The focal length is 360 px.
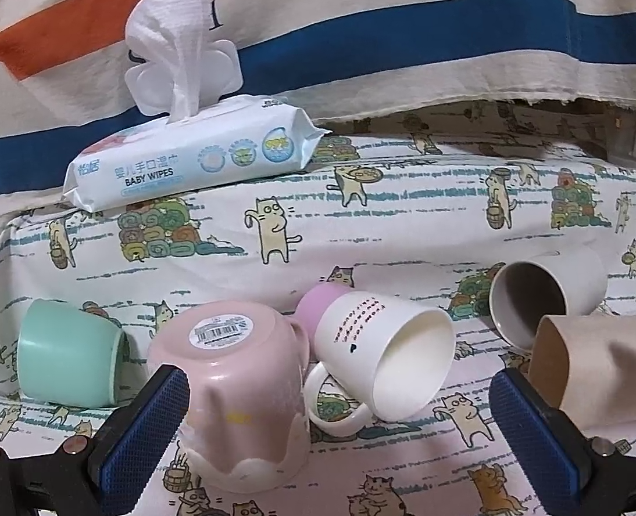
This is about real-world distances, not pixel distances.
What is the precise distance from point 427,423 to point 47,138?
425 mm

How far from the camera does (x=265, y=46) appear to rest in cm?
30.0

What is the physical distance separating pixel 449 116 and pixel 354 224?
0.259m

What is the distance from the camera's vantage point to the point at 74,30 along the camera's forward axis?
0.746 ft

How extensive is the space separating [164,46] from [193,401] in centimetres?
25.3

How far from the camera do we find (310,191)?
0.892 feet

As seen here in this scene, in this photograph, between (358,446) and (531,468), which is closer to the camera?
(531,468)

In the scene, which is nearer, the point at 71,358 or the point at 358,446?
the point at 358,446

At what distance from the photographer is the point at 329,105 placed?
0.340 m

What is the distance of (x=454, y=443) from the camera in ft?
0.625

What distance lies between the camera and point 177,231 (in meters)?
0.273

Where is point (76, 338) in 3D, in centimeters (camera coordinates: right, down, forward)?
(-20.1, 6.5, 24.1)

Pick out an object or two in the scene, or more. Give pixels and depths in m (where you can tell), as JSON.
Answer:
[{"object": "mint cup", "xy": [65, 354], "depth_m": 0.230}, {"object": "grey-lined white cup", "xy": [548, 299], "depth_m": 0.302}, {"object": "upside-down pink cup", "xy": [237, 389], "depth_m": 0.151}, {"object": "beige cup", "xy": [609, 374]}, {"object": "baby wipes pack", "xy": [188, 162], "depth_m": 0.246}]

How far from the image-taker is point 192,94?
0.264m

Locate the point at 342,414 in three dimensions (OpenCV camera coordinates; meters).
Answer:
(0.016, 0.106, 0.225)

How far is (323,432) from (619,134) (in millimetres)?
465

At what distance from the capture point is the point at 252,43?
0.300 m

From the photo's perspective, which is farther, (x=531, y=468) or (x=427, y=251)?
(x=427, y=251)
